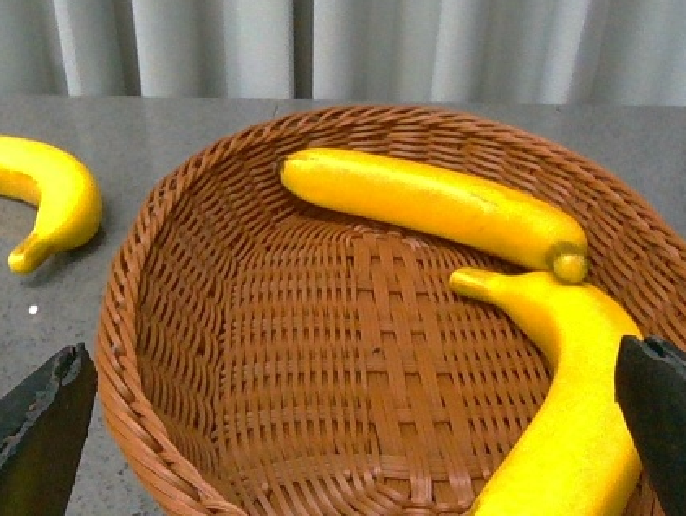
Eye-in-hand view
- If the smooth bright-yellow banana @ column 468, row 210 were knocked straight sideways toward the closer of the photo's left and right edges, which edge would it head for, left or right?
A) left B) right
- B
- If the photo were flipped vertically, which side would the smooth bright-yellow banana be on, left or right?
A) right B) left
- A
